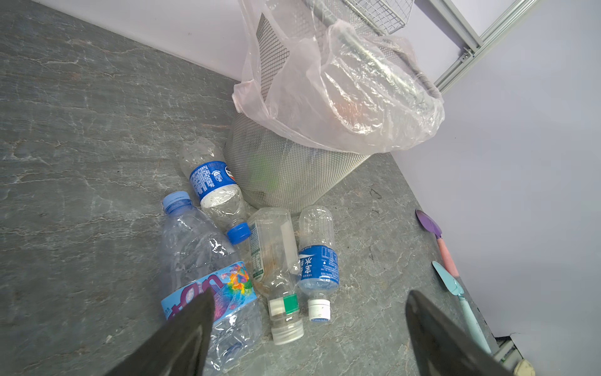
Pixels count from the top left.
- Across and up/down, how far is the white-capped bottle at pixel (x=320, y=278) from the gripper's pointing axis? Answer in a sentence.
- Aligning the claw with the white-capped bottle at pixel (x=320, y=278) in the gripper's frame takes 0.025 m right and 0.156 m down.
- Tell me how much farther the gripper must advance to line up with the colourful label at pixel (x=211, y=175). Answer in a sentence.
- Depth-wise, along the approach, the colourful label at pixel (x=211, y=175) lies in front of the fingers by 0.213 m.
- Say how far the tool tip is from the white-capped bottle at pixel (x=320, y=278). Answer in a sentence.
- The gap from the gripper tips to the white-capped bottle at pixel (x=320, y=278) is around 0.218 m.
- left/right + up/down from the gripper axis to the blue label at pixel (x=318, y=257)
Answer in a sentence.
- To center the blue label at pixel (x=318, y=257) on the tool axis, the gripper moves 0.024 m right and 0.143 m down.
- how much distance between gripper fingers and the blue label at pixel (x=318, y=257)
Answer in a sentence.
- The separation between the fingertips and the blue label at pixel (x=318, y=257) measures 0.227 m.
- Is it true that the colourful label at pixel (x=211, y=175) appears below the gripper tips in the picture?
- No.
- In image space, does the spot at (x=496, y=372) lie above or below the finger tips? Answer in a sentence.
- In the 2D image, the spot at (x=496, y=372) is below the finger tips.
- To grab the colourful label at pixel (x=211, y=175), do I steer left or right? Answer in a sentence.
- To center on the colourful label at pixel (x=211, y=175), the arm must translate left.
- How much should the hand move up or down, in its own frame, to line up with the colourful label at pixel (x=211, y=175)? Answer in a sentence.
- The up/down offset of the colourful label at pixel (x=211, y=175) from the tool axis, in the tool frame, is 0.035 m down.
